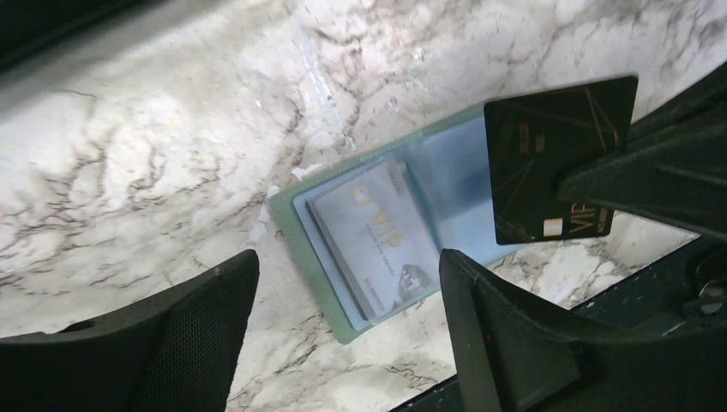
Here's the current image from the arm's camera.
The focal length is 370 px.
Prompt: Which direction should the black card @ column 554, row 128 be pushed, away from the camera or toward the camera, so it ends up the same distance from the lens as the white VIP card @ column 372, row 227?
Response: away from the camera

Prompt: With depth measured from the camera, does `depth(the black card @ column 554, row 128) > depth(the white VIP card @ column 372, row 227)` hold?
Response: no

Prompt: Turn the image upside down: which of the white VIP card @ column 372, row 227 or the black card @ column 554, row 128 would now appear lower?
Response: the black card

Prompt: Looking from the camera, on which side of the black card @ column 554, row 128 would you fail to find the white VIP card @ column 372, row 227, left or right?
Response: right

Prompt: In standard image coordinates, where y grows downward, which of the black card @ column 554, row 128 or the white VIP card @ column 372, row 227 has the smaller y value?
Response: the black card

Prompt: Would pushing the black card @ column 554, row 128 to the left, as seen from the camera, move it toward the white VIP card @ column 372, row 227?
Response: yes

